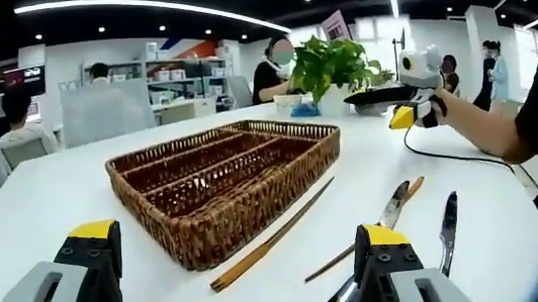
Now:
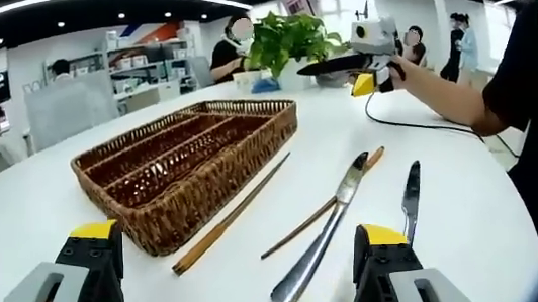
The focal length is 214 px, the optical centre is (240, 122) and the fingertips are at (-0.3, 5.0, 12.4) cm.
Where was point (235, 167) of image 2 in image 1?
[282, 187]
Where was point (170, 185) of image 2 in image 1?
[211, 199]
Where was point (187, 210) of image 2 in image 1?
[233, 226]
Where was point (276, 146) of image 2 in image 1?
[320, 171]
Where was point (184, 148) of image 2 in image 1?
[229, 164]
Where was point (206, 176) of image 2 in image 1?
[256, 194]
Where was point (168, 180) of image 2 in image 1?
[209, 194]
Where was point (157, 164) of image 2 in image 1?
[200, 176]
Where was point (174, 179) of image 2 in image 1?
[216, 194]
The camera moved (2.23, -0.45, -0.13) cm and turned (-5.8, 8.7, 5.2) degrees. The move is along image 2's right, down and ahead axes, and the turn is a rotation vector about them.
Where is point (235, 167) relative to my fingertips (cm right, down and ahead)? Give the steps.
In image 1: (282, 187)
Lens distortion: too large to triangulate
Estimated depth: about 22.8 cm
Right of the camera = (x - centre x) * depth / focal length = (235 - 240) * 22.8 / 214 = -0.5 cm
Down from the camera = (y - centre y) * depth / focal length = (167 - 122) * 22.8 / 214 = 4.8 cm
Offset = (right, down, depth) - fingertips = (-0.5, 4.8, 22.8) - (-0.3, 5.0, 12.4) = (-0.2, -0.2, 10.4) cm
Is that point where the fingertips would close? no
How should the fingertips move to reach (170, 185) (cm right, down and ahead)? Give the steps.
In image 1: (211, 199)
Lens distortion: too large to triangulate
Estimated depth: about 25.3 cm
Right of the camera: about -8.9 cm
Down from the camera: about 8.0 cm
Offset = (right, down, depth) - fingertips = (-8.9, 8.0, 25.3) - (-0.3, 5.0, 12.4) = (-8.6, 3.0, 12.9) cm
Is that point where the fingertips would close? no
